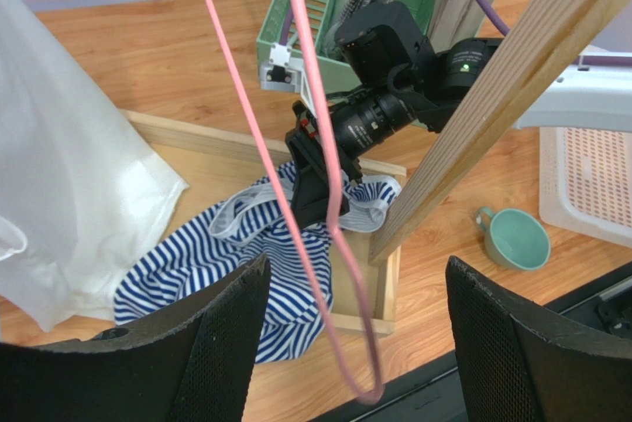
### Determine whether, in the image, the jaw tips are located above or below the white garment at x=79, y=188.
below

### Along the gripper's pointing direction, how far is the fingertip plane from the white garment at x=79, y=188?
0.225 metres

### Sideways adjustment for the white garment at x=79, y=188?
left 0.332 metres

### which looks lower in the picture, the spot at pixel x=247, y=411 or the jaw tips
the spot at pixel x=247, y=411

